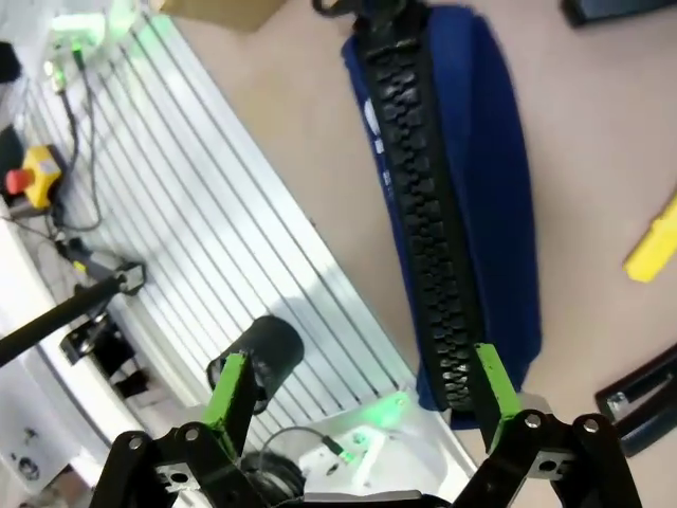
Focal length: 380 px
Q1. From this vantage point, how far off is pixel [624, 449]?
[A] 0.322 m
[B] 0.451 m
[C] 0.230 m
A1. C

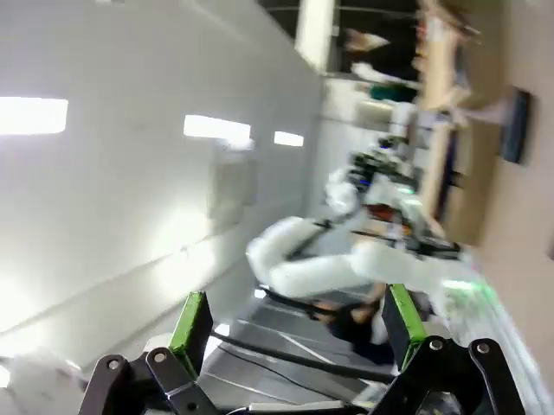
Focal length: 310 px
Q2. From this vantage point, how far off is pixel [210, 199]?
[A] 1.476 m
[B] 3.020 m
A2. B

